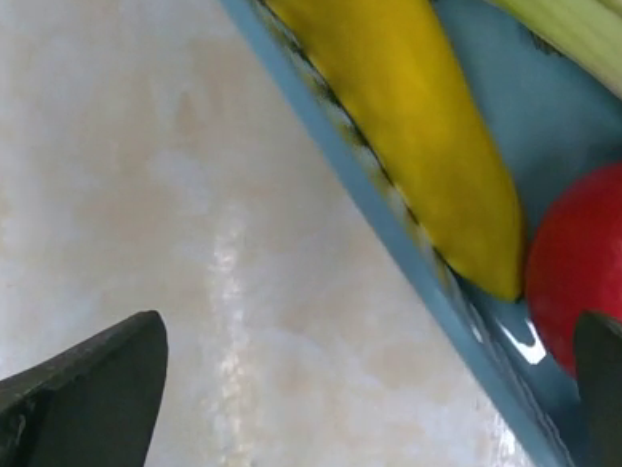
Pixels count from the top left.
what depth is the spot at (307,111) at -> It's about 15.8 centimetres away.
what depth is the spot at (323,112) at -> It's about 16.2 centimetres away.
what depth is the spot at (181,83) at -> It's about 24.6 centimetres away.
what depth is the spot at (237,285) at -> It's about 25.1 centimetres away.
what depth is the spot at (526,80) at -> It's about 22.5 centimetres away.
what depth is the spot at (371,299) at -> It's about 24.6 centimetres away.
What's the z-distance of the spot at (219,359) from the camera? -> It's roughly 25.4 centimetres from the lens.
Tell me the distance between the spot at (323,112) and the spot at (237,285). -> Somewhere around 10.4 centimetres.
